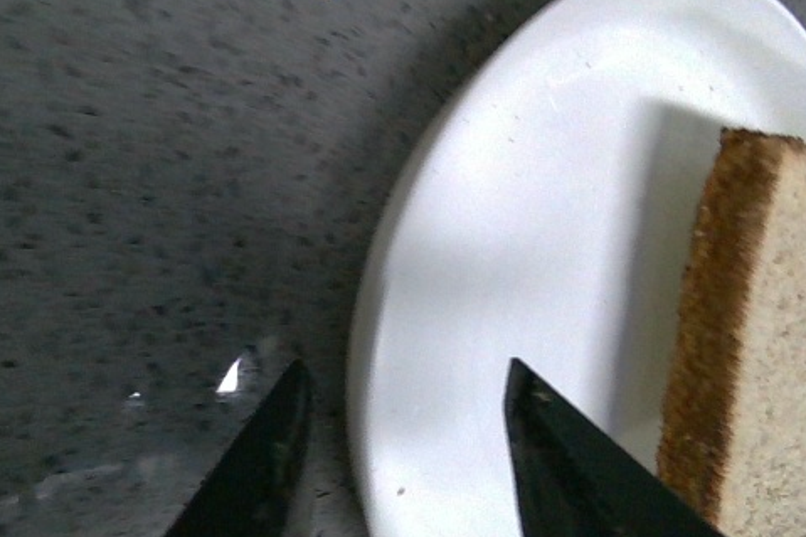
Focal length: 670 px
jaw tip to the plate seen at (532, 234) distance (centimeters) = 6.3
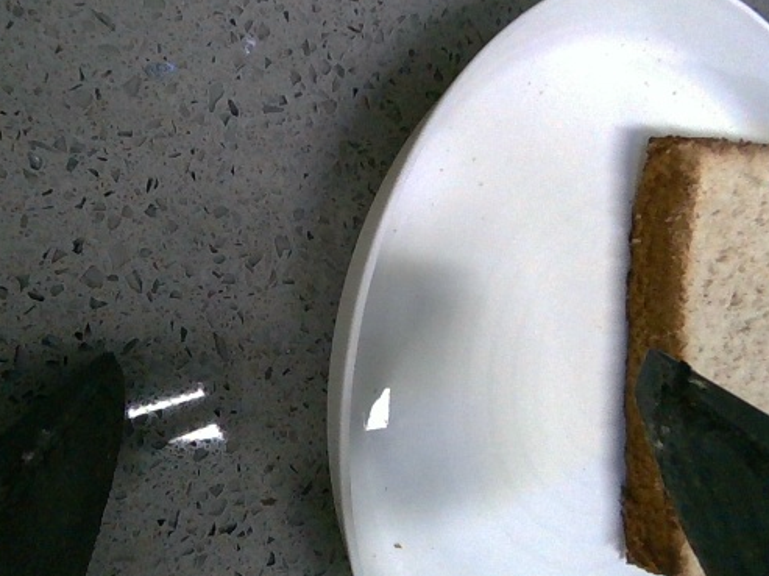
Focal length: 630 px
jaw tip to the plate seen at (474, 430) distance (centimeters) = 4.3
